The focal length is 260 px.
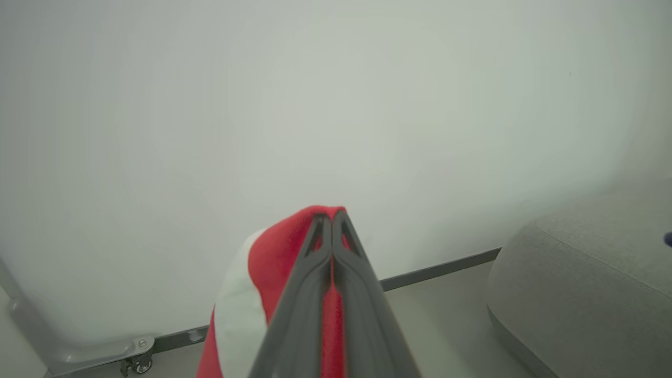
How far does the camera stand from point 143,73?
428 millimetres

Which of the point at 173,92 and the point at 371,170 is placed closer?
the point at 173,92

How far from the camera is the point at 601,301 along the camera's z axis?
365 millimetres

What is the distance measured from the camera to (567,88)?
705 millimetres

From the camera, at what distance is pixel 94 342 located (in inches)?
21.77

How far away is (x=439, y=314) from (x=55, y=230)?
0.912 meters

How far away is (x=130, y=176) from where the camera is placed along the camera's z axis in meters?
0.475

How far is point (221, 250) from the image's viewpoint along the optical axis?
1.909 feet

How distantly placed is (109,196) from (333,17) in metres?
0.554

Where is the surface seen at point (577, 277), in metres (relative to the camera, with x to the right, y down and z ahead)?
(0.396, 0.129, 0.399)

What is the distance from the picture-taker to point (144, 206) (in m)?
0.499

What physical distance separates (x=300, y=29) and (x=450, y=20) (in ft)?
1.089

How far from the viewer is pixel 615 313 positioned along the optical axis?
0.347m

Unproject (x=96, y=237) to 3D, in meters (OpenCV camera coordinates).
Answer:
(-0.482, 0.076, 0.490)

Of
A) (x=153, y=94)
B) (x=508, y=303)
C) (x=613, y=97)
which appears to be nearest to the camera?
(x=153, y=94)

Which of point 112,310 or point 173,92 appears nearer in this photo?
point 173,92

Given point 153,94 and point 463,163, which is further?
point 463,163

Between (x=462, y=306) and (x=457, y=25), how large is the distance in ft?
2.399

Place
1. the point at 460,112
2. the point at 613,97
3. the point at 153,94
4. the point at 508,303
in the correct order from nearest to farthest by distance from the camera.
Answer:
the point at 153,94
the point at 508,303
the point at 460,112
the point at 613,97

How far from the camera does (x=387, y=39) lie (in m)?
0.523

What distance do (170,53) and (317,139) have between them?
30.5 centimetres

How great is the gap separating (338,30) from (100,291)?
29.29 inches

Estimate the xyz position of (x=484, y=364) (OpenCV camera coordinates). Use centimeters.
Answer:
(34.8, 38.6, 57.7)
